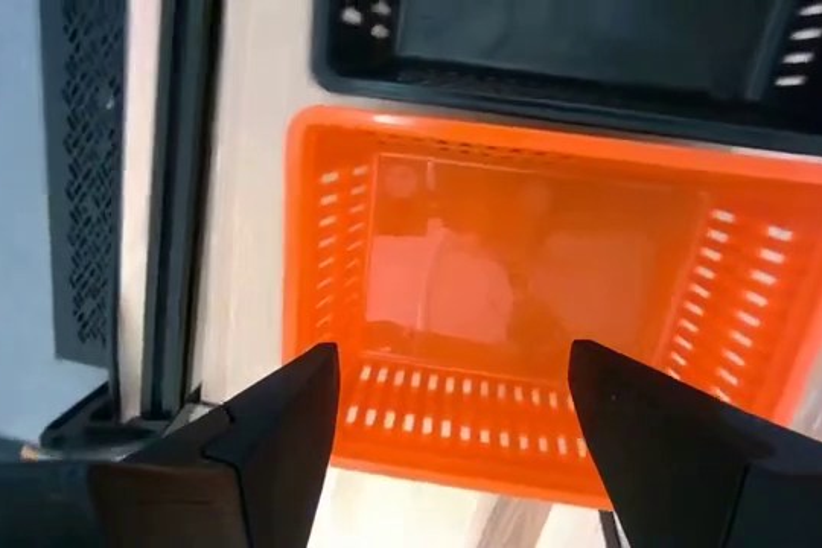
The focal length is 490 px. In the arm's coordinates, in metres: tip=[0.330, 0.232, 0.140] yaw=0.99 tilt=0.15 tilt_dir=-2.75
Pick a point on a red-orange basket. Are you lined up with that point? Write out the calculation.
Red-orange basket: at (571, 306)
Spot straight below the gripper: (463, 256)
Error right in the picture ≈ 0.049 m
Error up in the picture ≈ -0.023 m
Picture right, in the arm's axes = (cos(yaw), sin(yaw)) = (cos(0.99), sin(0.99)) = (0.549, 0.836)
Picture up, in the arm's axes = (-sin(yaw), cos(yaw)) = (-0.836, 0.549)
Move = error right × picture right + error up × picture up = 0.049 × (0.549, 0.836) + (-0.023) × (-0.836, 0.549) = (0.046, 0.028) m
Goal = tip + move = (0.330, 0.232) + (0.046, 0.028) = (0.376, 0.260) m
Distance to move = √(0.046² + 0.028²) = 0.054 m
Lined up (within 0.02 m)? 0.054 ≥ 0.02, so no
